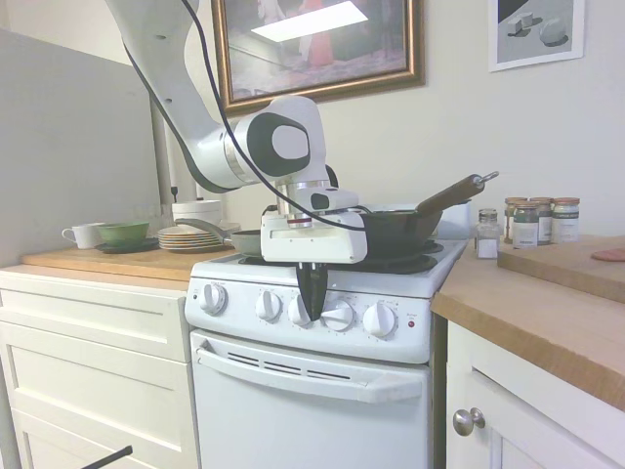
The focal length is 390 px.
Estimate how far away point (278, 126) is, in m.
0.50
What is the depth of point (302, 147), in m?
0.53
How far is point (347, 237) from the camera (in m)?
0.55
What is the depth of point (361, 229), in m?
0.57
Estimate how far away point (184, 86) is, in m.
0.53
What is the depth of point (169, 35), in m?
0.45
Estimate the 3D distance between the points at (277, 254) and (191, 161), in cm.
20.1
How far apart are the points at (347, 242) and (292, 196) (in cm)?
10.8
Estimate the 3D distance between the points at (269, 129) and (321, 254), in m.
0.20
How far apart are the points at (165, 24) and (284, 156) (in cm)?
19.7
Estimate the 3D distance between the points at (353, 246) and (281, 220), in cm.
14.4
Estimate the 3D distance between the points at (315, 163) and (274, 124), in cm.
10.6
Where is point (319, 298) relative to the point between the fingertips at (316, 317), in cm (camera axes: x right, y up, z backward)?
0.5, 3.3, 1.5
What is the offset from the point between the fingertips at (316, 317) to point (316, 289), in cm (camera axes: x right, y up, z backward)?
0.0, 4.8, 2.3
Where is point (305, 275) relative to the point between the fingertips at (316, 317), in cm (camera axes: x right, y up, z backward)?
-1.9, 7.0, 1.1
